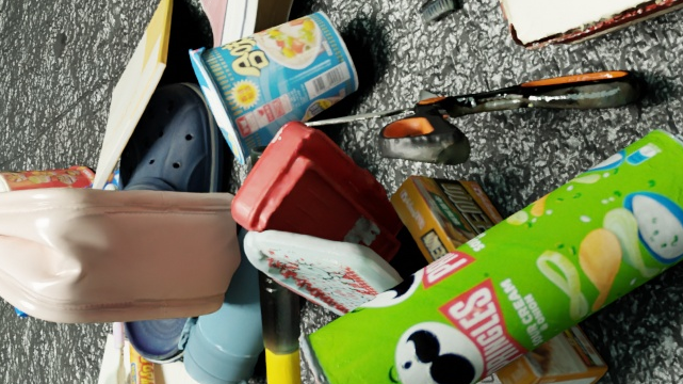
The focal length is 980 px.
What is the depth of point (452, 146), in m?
0.60
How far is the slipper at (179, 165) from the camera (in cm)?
87.7
